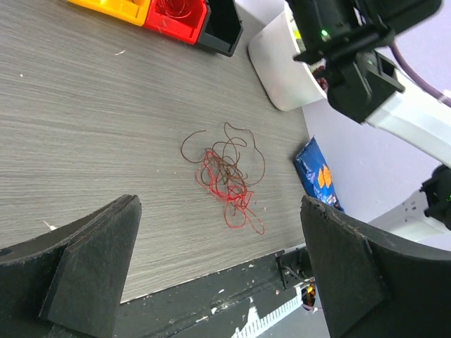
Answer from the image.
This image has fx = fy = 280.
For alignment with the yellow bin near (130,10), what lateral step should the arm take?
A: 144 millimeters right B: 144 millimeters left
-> B
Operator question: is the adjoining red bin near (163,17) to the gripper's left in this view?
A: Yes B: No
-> A
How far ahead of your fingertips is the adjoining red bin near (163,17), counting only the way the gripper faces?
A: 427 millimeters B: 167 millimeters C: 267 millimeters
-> A
